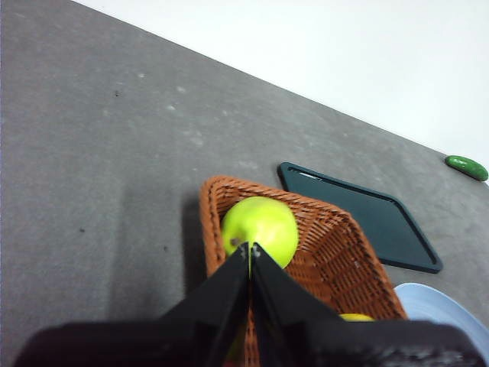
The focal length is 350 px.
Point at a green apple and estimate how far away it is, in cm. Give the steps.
Location: (260, 219)
Endpoints: (222, 220), (297, 237)
Size in pixels = √((297 − 222)² + (237 − 220)²) = 77 px
Actual size ≈ 6.9 cm
Distance = focal length × actual size ÷ size in pixels = 350 × 6.9 ÷ 77 = 31.4 cm
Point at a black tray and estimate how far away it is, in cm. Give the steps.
Location: (393, 232)
Endpoints: (307, 168), (441, 269)
Size in pixels = √((441 − 307)² + (269 − 168)²) = 168 px
Actual size ≈ 25.3 cm
Distance = focal length × actual size ÷ size in pixels = 350 × 25.3 ÷ 168 = 52.7 cm
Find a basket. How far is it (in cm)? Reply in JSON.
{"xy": [335, 264], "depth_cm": 38.4}
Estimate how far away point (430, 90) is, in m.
0.905
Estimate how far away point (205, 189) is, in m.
0.313
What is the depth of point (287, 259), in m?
0.307
